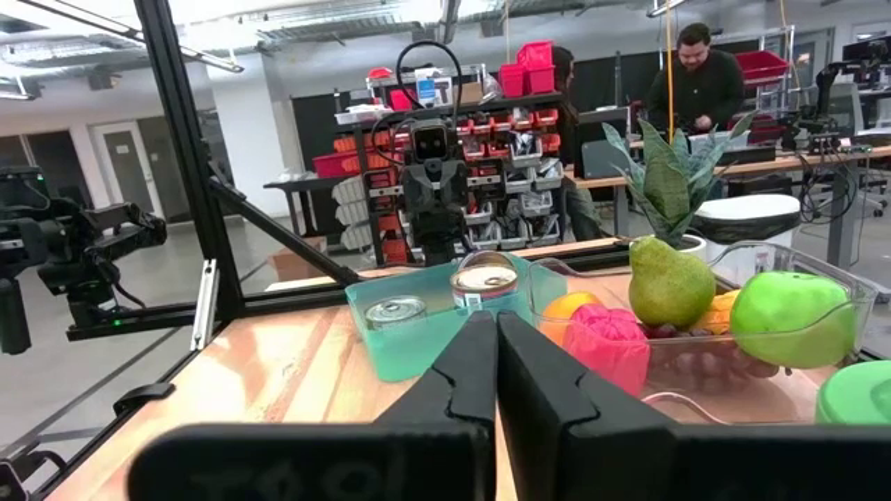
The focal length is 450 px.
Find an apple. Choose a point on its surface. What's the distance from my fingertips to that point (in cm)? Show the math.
Where the fingertips would meet: at (492, 330), depth ≈ 10.9 cm
Apple: at (799, 338), depth ≈ 34.0 cm
Ahead = object depth - fingertip depth = 34.0 - 10.9 = 23.1 cm
Right of the fingertips ≈ 25.6 cm
Down from the fingertips ≈ 4.6 cm
Straight-line distance = √(ahead² + right² + down²) = √(23.1² + 25.6² + 4.6²) = 34.8 cm
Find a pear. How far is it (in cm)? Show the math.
Pixel: (673, 279)
Opposite edges: (672, 248), (672, 324)
Span in pixels = 324 - 248 = 76 px
Physical span ≈ 7.1 cm
Depth = focal length · physical span / span in pixels = 450 · 7.1 / 76 = 42.0 cm
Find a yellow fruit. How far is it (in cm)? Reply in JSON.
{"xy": [567, 304], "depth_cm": 44.8}
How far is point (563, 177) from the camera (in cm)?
224.6
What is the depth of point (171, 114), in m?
0.67
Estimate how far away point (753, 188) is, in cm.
230.9
